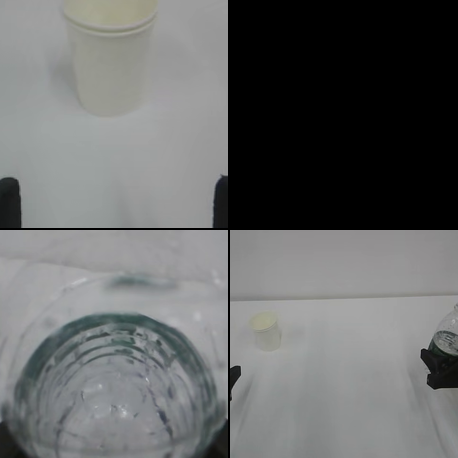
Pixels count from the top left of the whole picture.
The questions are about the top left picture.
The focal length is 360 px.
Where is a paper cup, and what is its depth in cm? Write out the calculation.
Location: (111, 43)
Edges: (70, 45), (149, 45)
Span in the image = 149 - 70 = 79 px
Actual span ≈ 5.4 cm
Depth = focal length * actual span / span in the image = 360 * 5.4 / 79 = 24.6 cm
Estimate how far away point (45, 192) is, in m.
0.237
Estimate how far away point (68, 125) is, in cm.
28.1
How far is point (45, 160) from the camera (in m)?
0.256
